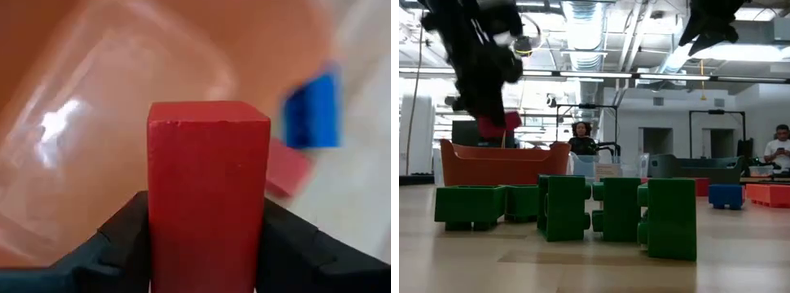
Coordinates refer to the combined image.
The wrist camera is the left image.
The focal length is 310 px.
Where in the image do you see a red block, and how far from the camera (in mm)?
[207,203], 77 mm

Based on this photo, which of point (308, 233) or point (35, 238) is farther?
point (35, 238)

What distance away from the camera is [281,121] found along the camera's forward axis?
235 mm

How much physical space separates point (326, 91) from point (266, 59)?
51 millimetres

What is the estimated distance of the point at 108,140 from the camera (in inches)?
7.44

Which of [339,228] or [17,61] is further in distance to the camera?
[339,228]

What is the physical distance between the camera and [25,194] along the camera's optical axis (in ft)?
0.561

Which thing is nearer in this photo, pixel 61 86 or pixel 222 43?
pixel 61 86

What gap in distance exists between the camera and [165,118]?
0.244 feet

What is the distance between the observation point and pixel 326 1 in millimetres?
253

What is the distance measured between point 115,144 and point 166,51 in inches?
2.75

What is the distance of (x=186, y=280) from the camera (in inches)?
3.23

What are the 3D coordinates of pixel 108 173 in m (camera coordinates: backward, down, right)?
(-0.188, 0.016, -0.054)

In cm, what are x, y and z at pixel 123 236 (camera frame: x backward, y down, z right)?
(-7.0, 2.1, -1.7)

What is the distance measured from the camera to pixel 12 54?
149mm

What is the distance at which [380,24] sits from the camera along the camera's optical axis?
270 millimetres

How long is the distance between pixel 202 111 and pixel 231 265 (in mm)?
41

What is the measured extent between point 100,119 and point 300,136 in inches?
5.27
